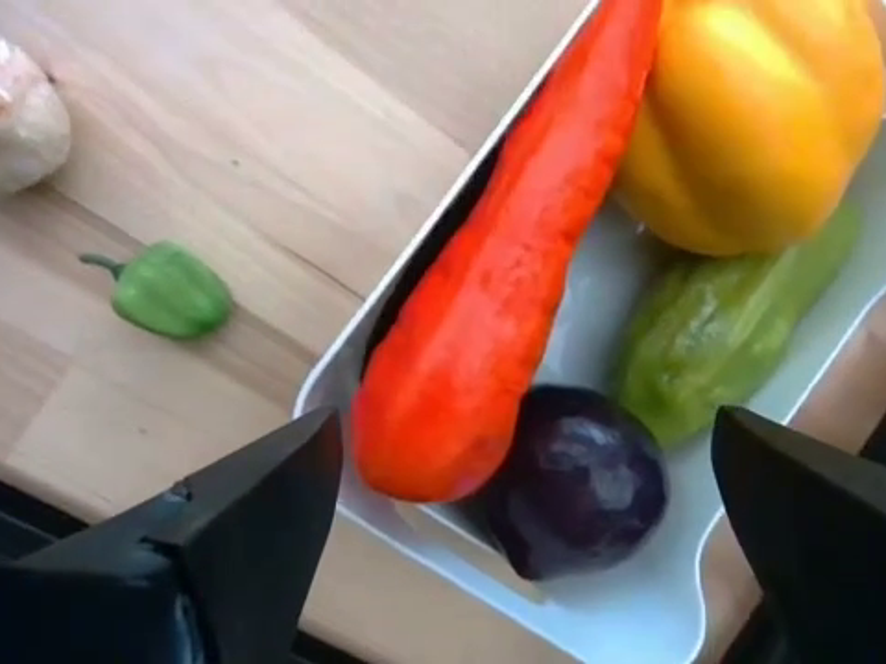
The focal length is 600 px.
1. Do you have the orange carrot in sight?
Yes
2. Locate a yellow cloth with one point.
There isn't a yellow cloth in this view.
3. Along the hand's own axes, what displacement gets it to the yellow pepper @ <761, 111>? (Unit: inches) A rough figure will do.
Right: 2 inches, up: 2 inches and forward: 3 inches
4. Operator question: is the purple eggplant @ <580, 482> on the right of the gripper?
Yes
